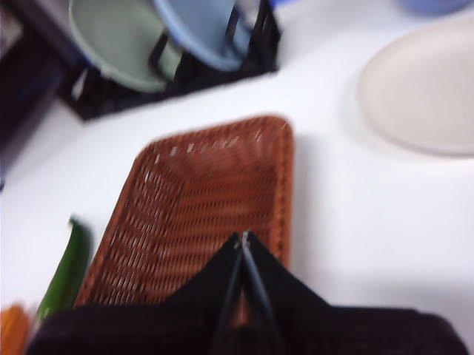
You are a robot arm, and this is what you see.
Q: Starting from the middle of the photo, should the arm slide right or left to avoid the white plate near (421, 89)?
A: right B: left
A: B: left
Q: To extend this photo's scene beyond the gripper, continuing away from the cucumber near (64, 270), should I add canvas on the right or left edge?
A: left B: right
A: B: right
